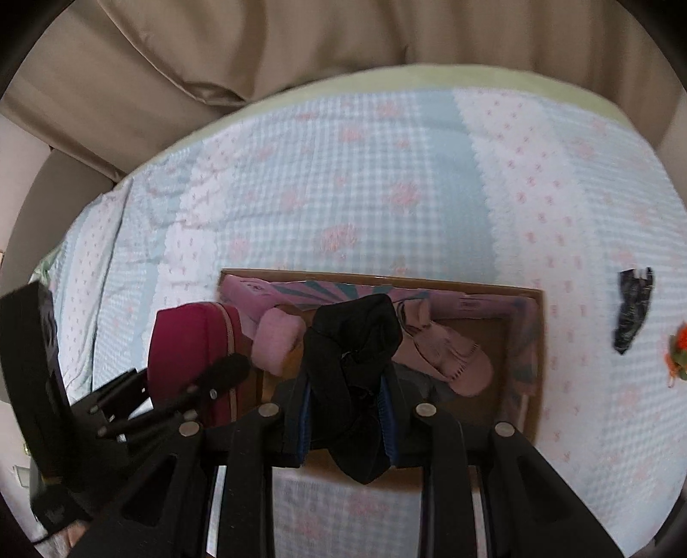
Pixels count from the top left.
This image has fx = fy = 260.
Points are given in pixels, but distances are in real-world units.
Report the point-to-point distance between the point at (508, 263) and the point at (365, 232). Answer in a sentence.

My estimate is 184 millimetres.

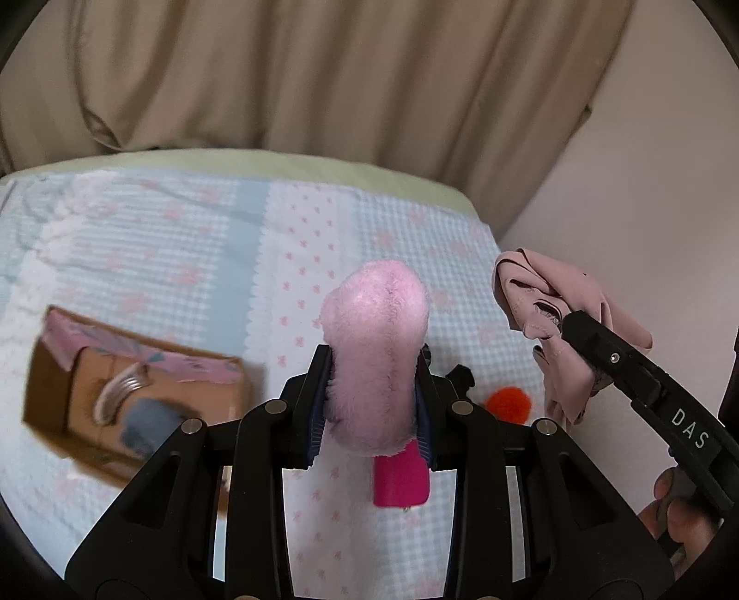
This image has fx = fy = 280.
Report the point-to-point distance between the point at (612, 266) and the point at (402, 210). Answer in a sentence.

My estimate is 506 millimetres.

